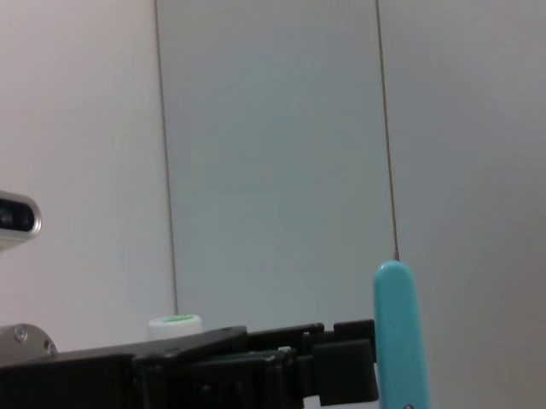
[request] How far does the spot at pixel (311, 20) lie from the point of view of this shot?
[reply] It's roughly 60.1 centimetres from the lens.
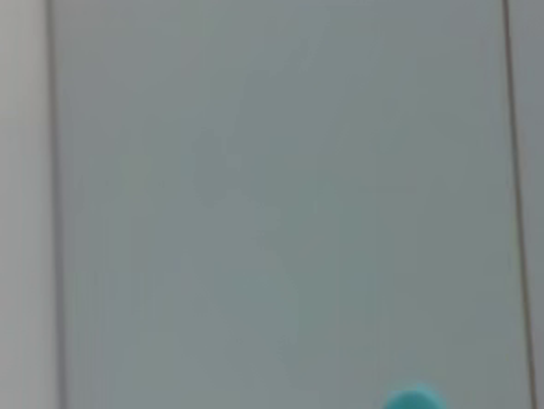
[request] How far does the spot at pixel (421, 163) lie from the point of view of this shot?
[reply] It's roughly 61.7 centimetres from the lens.
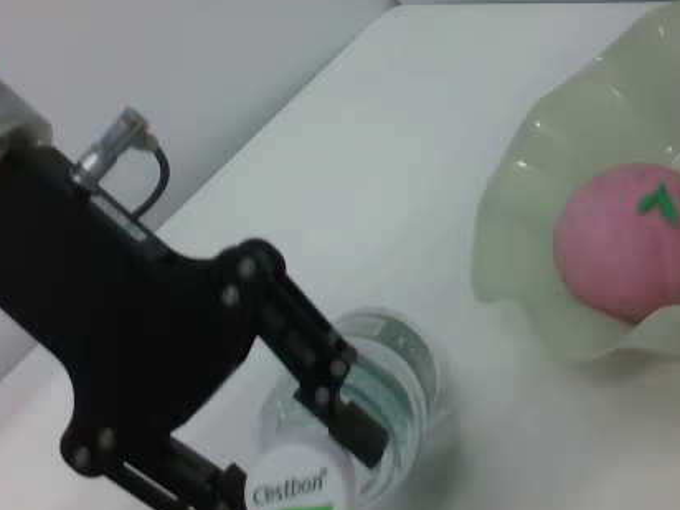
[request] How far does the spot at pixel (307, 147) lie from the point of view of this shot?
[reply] It's roughly 77.9 centimetres from the lens.
